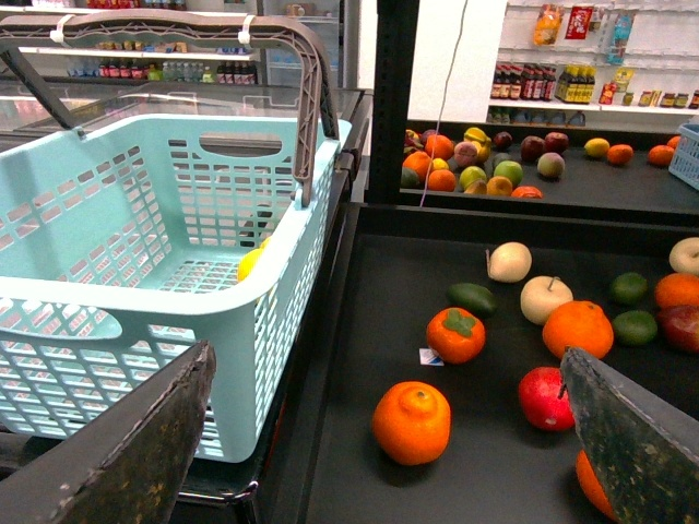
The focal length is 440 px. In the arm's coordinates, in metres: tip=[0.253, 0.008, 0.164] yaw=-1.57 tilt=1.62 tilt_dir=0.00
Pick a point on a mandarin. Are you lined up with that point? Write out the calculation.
Mandarin: at (412, 421)
Spot straight below the gripper: below the picture
Error right in the picture ≈ 0.073 m
Error up in the picture ≈ 0.268 m
Picture right, in the arm's axes = (cos(yaw), sin(yaw)) = (cos(-1.57), sin(-1.57)) = (0.001, -1.000)
Picture up, in the arm's axes = (-sin(yaw), cos(yaw)) = (1.000, 0.001)
Move = error right * picture right + error up * picture up = 0.073 * (0.001, -1.000) + 0.268 * (1.000, 0.001) = (0.268, -0.073) m
Goal = tip + move = (0.253, 0.008) + (0.268, -0.073) = (0.521, -0.065) m
Distance to move = sqrt(0.268^2 + (-0.073)^2) = 0.278 m
Lined up (within 0.02 m)? 0.278 >= 0.02, so no
